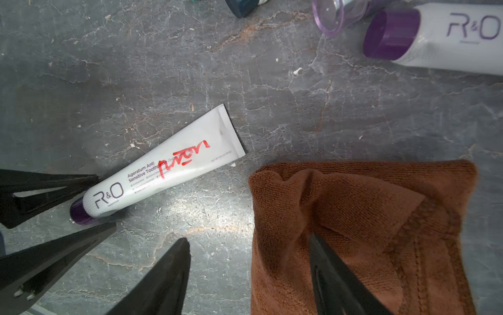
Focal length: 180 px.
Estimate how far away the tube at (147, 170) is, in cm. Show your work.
Real size ≈ 17.0 cm
Edges: (70, 208), (233, 129)
Apparent size = √((233 − 70)² + (208 − 129)²) = 181 px
Depth = focal length × real size ÷ apparent size = 180 × 17.0 ÷ 181 = 16.9 cm
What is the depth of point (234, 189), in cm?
16.7
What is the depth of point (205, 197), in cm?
17.3
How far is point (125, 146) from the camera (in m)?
0.19
